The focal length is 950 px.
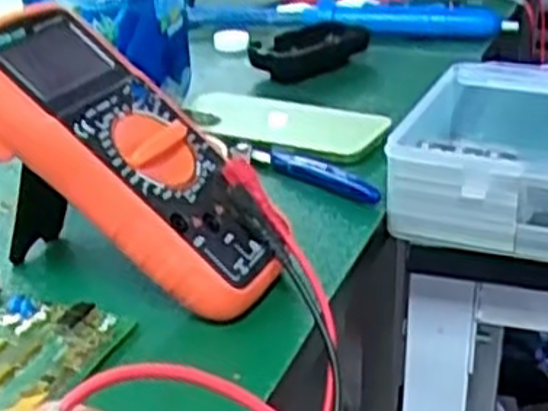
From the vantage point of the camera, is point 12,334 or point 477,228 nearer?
point 12,334

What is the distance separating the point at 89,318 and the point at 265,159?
0.20 meters

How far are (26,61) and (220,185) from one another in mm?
103

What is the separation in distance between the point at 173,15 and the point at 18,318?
0.29 meters

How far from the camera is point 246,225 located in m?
0.44

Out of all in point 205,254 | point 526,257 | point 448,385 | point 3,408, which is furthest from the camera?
point 448,385

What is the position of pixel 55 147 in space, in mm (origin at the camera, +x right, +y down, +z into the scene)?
(-95, -25, 419)

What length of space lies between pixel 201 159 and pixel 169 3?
0.722ft

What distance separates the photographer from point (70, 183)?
42.4 cm

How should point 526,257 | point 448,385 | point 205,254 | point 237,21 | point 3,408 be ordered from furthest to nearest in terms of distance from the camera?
point 237,21 → point 448,385 → point 526,257 → point 205,254 → point 3,408

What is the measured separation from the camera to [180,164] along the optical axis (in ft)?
1.47

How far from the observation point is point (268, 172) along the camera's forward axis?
0.59m

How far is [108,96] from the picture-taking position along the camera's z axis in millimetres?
448

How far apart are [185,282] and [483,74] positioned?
0.34 meters

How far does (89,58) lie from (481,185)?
0.686 ft

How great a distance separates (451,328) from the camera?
1.845 ft

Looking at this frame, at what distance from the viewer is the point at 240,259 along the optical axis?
428 millimetres

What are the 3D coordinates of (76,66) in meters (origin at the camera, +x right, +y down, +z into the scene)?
(-0.093, -0.066, 0.454)

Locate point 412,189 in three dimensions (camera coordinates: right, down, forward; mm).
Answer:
(75, -9, 512)

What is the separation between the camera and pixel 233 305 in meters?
0.42

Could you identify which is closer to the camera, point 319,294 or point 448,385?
point 319,294

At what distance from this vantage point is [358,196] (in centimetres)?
53.8

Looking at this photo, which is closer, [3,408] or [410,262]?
[3,408]
